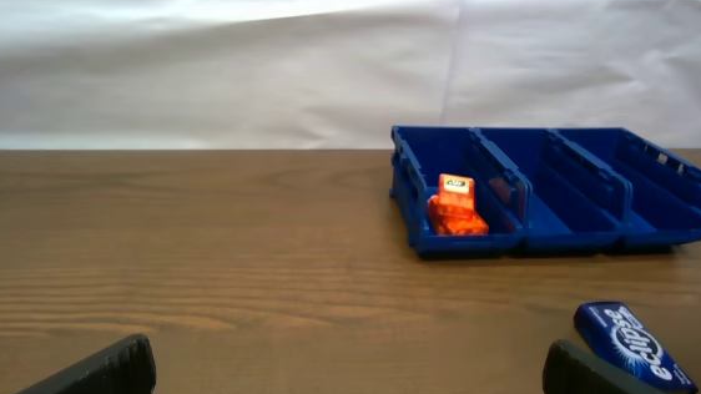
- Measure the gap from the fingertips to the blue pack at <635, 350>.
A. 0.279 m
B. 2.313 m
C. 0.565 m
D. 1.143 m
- A
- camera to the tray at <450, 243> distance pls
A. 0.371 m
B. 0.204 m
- A
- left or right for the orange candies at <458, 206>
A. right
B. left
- A
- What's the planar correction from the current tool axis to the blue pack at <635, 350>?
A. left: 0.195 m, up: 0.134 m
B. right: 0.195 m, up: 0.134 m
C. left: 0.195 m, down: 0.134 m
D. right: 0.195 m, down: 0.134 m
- D
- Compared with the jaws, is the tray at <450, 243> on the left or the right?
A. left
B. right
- B
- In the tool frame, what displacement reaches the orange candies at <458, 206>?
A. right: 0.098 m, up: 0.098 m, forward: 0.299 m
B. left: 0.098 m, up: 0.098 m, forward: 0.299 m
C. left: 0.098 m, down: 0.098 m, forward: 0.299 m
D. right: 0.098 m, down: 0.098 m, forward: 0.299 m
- D
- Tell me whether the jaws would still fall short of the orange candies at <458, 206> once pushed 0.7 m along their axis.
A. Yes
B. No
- B
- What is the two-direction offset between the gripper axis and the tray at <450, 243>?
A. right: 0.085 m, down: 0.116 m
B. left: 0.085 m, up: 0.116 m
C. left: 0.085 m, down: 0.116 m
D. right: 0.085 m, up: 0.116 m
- A
